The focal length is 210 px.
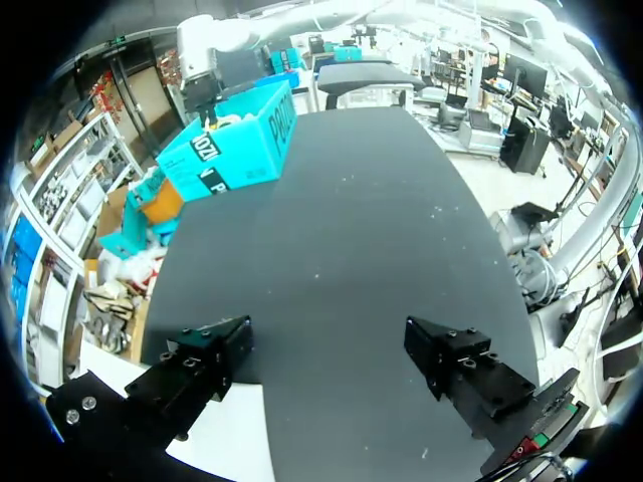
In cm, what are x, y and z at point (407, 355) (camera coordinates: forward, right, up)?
(22.3, 9.8, -13.4)

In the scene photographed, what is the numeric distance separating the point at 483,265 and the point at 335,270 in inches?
9.39

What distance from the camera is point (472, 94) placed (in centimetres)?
128.6

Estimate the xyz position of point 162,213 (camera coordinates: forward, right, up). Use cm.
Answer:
(124.5, -125.7, 25.5)

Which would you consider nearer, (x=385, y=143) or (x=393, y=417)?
(x=393, y=417)

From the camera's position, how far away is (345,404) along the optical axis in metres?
0.201

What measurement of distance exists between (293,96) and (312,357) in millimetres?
1469

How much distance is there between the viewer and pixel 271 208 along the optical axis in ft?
1.319

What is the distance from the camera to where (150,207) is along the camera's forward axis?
45.69 inches

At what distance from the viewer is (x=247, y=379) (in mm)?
230

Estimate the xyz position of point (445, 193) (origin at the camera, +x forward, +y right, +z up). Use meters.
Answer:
(0.363, 0.233, 0.105)

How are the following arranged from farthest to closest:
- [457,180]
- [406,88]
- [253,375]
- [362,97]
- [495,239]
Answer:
[362,97] → [406,88] → [457,180] → [495,239] → [253,375]

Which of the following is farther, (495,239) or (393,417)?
(495,239)

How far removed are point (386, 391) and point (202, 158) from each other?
53.0 centimetres

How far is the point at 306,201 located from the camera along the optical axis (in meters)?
0.397

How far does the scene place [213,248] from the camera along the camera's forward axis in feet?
1.205

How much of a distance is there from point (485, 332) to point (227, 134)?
55.0cm

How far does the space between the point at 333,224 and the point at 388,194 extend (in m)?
0.123

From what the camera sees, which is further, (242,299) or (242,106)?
(242,106)

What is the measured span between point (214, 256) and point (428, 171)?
47.0 centimetres

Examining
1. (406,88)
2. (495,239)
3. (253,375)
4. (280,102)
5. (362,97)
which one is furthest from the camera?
(362,97)

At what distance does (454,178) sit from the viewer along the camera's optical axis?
1.264ft

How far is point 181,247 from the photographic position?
1.270 ft
